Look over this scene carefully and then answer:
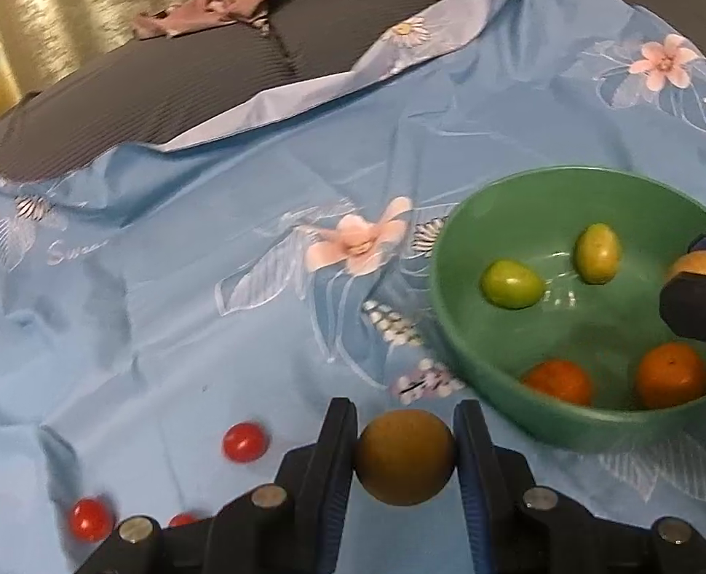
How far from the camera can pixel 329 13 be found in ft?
1.891

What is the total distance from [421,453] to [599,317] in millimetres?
242

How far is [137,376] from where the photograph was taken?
31.9 cm

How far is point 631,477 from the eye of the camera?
0.646 feet

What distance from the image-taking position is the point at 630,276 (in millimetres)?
292

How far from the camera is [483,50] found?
1.915 ft

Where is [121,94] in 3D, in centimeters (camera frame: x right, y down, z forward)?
(-31.7, -25.6, 50.2)

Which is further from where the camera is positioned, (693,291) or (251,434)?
(251,434)

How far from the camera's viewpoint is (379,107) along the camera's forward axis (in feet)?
1.889

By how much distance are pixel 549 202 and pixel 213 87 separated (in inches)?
18.41

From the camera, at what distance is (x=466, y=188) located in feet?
1.373

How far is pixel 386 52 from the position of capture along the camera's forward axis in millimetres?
566

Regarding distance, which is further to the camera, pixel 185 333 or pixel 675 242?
pixel 185 333

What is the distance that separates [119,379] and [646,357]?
37.0cm

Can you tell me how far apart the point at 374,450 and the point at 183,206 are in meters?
0.493

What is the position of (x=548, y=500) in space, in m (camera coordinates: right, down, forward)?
(0.036, 0.040, 0.071)

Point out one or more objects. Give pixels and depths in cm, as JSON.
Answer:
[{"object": "round brown fruit", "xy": [405, 457], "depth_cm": 10.0}, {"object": "blue floral cloth", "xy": [154, 277], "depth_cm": 42.1}, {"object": "green bowl", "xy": [468, 291], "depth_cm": 29.6}]

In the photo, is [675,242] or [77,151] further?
[77,151]
